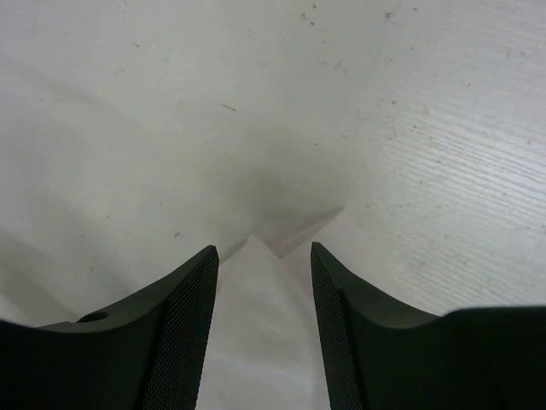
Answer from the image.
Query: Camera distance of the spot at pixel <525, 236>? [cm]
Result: 16.3 centimetres
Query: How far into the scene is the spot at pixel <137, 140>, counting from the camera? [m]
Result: 0.220 metres
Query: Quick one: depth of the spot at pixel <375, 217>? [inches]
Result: 7.2 inches
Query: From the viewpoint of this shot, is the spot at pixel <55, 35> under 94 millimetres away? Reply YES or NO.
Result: NO
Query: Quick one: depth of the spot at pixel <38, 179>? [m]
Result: 0.249 metres
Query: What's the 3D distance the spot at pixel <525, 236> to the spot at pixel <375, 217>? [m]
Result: 0.072 metres
